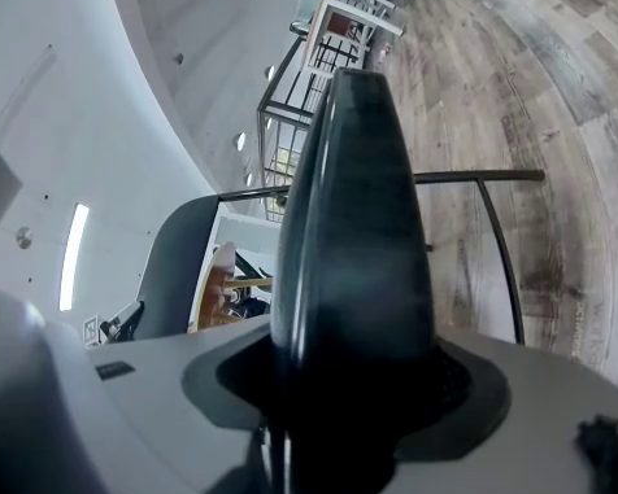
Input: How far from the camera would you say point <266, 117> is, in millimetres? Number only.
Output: 1664
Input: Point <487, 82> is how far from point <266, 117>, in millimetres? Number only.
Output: 1823
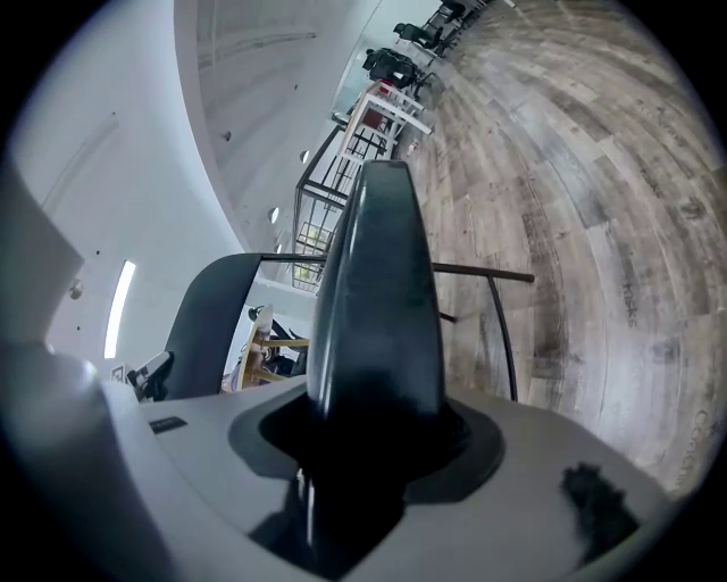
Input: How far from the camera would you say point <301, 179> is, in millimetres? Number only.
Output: 1645
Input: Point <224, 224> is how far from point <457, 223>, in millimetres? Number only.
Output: 3533
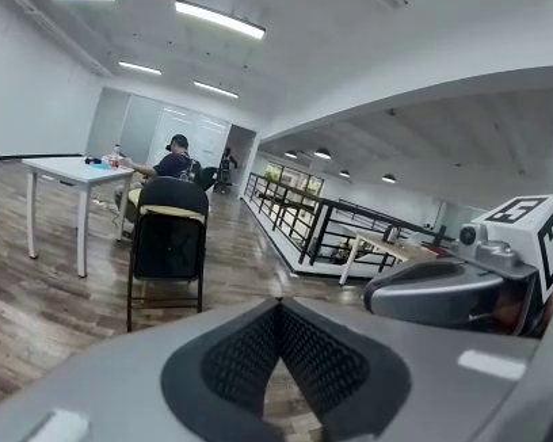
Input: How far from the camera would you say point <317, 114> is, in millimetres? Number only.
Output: 2946
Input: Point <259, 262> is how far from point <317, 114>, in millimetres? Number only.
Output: 2412
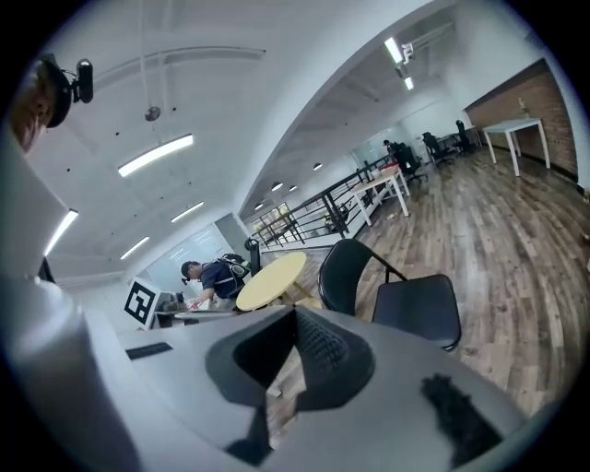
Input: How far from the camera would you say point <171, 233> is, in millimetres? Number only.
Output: 4144
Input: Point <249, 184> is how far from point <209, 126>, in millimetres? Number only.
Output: 1818
